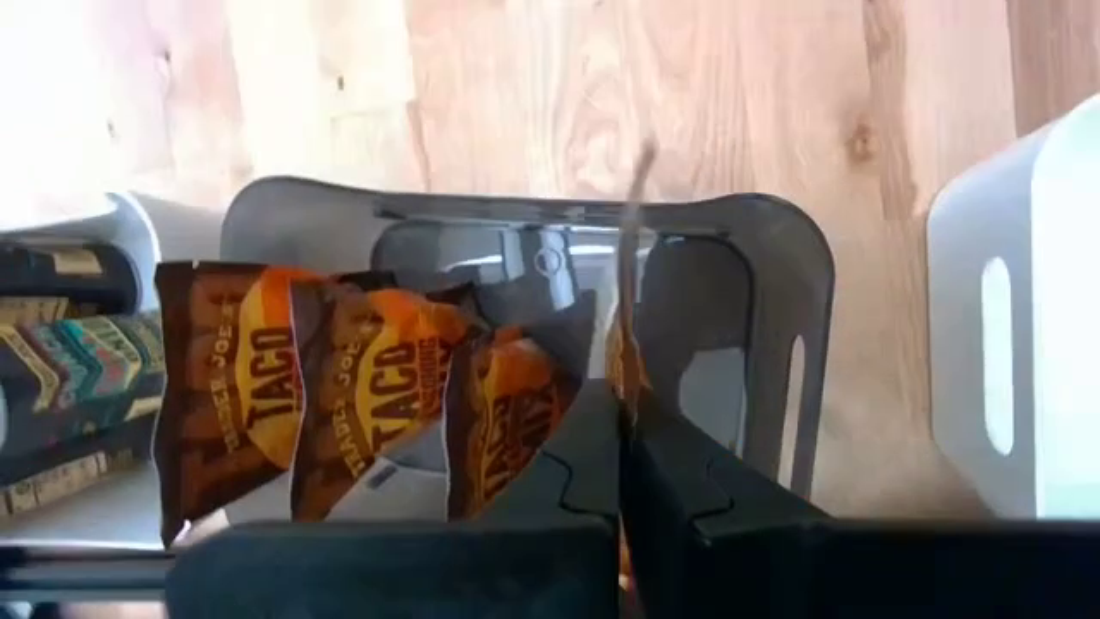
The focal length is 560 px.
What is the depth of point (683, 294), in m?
0.23
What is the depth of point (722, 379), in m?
0.24
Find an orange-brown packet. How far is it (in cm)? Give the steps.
Pixel: (231, 411)
Opposite edges: (237, 498), (239, 266)
Size in the image = √((239 - 237)² + (498 - 266)²) = 232 px
True size ≈ 7.6 cm
Depth = focal length × true size / size in the image = 560 × 7.6 / 232 = 18.3 cm
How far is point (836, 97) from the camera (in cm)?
21.8
